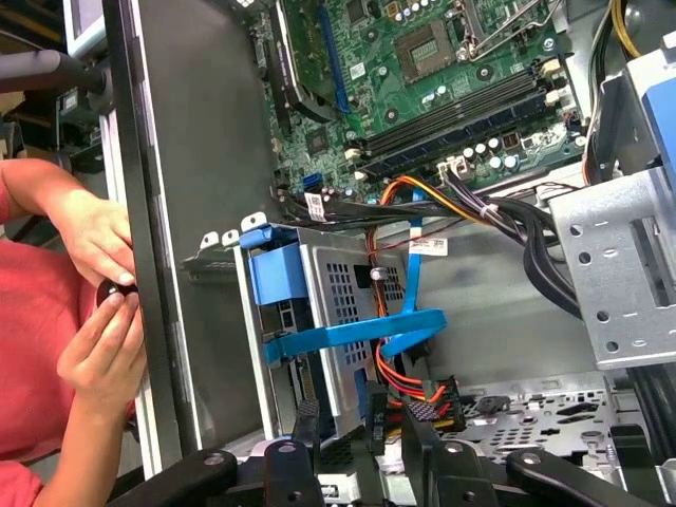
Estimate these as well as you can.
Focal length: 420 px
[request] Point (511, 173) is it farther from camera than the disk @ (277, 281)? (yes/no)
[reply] Yes
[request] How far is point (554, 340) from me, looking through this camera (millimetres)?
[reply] 292 mm
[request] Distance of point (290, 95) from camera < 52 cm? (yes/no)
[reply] Yes
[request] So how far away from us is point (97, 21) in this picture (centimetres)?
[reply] 54.6 cm
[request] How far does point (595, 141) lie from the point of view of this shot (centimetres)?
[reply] 21.2 cm
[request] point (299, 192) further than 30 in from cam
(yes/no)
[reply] No
